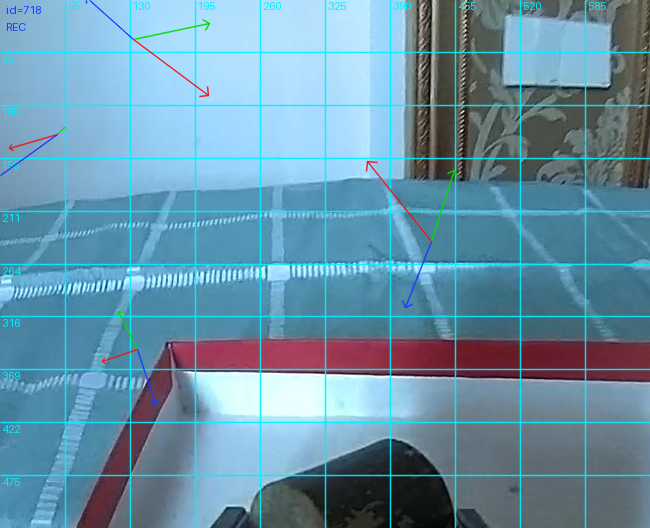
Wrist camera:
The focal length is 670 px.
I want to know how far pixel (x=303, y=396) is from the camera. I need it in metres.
0.281
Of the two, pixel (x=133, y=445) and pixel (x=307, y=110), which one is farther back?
pixel (x=307, y=110)
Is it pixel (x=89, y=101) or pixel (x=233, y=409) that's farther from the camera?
pixel (x=89, y=101)
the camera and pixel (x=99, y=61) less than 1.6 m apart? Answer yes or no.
Yes.
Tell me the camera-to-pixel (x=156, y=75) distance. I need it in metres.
0.764
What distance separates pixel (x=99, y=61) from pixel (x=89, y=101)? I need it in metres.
0.050
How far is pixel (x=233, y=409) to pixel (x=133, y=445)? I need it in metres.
0.062
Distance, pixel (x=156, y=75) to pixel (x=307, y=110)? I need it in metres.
0.193
